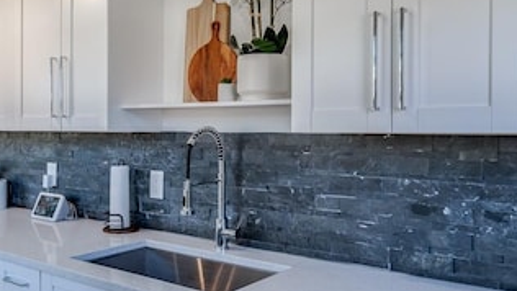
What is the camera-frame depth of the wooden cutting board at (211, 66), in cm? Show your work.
Opposite edges: (216, 20), (199, 102)
Physical size across the view ≈ 35.5 cm
Size in the image = √((216 - 199)² + (102 - 20)²) = 84 px
Focal length ≈ 540 px
Depth = focal length × physical size / size in the image = 540 × 35.5 / 84 = 228.2 cm
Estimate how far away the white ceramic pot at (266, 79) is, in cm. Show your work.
Opposite edges: (236, 77), (290, 77)
Physical size across the view ≈ 19.7 cm
Size in the image = 290 - 236 = 54 px
Depth = focal length × physical size / size in the image = 540 × 19.7 / 54 = 197.0 cm
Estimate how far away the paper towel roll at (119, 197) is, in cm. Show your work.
Opposite edges: (120, 163), (119, 230)
Physical size across the view ≈ 30.3 cm
Size in the image = √((120 - 119)² + (230 - 163)²) = 67 px
Depth = focal length × physical size / size in the image = 540 × 30.3 / 67 = 244.2 cm
